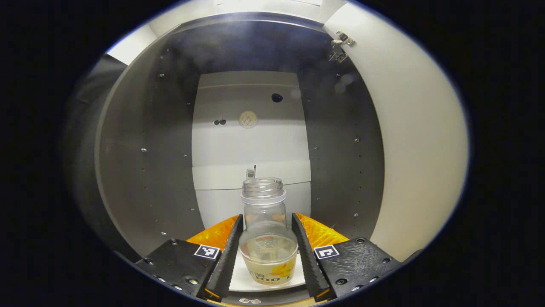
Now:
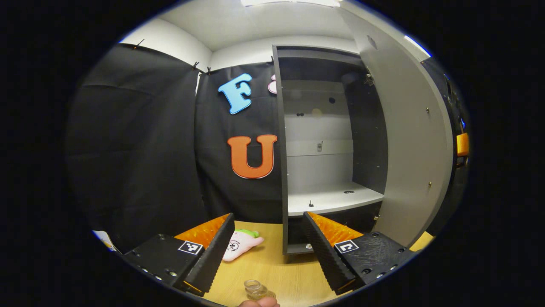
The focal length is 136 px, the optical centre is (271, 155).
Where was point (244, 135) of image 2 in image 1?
hidden
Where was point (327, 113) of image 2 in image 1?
[266, 118]
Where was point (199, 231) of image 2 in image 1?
on the gripper
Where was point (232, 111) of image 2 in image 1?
hidden
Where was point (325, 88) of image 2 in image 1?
[267, 80]
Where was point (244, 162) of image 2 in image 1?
hidden
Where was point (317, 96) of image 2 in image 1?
[253, 92]
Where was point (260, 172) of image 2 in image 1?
hidden
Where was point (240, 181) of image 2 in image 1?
hidden
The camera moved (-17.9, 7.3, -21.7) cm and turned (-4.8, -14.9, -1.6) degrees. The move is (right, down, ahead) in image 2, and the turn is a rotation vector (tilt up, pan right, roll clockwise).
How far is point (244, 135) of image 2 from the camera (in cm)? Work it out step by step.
Same point in image 1: hidden, so can't triangulate
Estimated depth ~ 84.8 cm
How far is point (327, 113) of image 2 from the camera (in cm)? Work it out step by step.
Same point in image 1: (266, 118)
Lens distortion: too large to triangulate
Estimated depth ~ 57.8 cm
